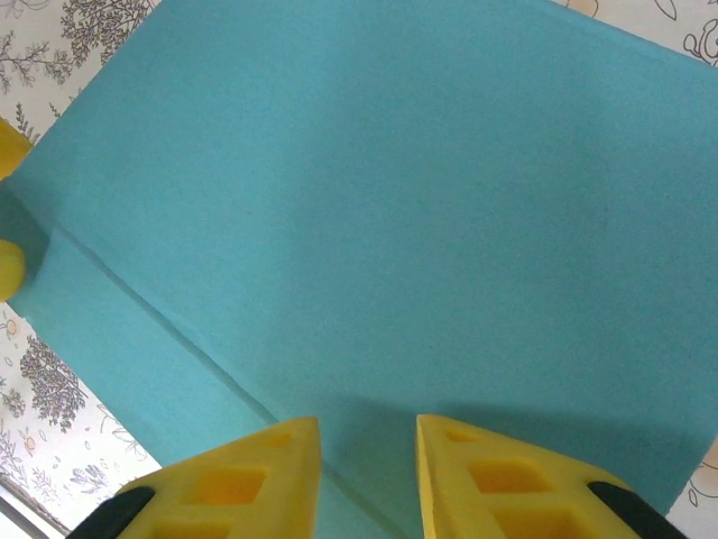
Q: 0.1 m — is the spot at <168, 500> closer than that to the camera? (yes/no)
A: yes
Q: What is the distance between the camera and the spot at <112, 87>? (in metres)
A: 0.137 m
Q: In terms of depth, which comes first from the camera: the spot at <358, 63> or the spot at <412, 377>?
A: the spot at <412, 377>
